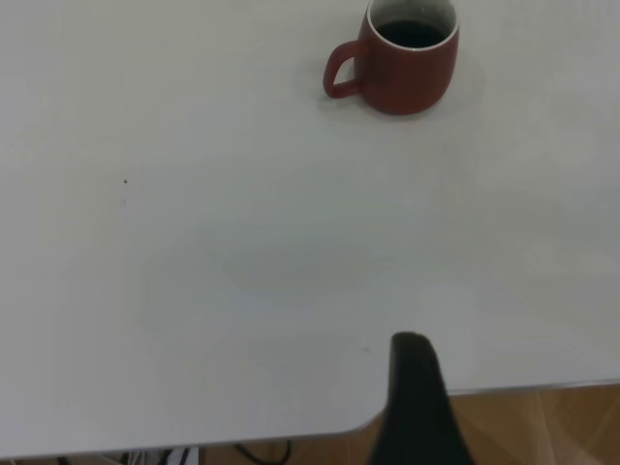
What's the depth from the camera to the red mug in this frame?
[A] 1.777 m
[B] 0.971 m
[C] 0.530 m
[C] 0.530 m

